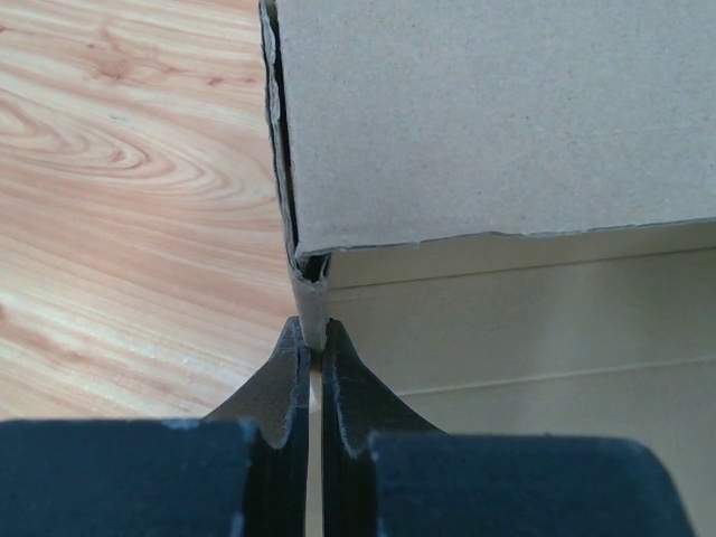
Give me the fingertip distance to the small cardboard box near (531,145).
roughly 3 inches
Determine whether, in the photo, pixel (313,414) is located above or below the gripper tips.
below
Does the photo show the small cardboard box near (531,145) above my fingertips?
yes
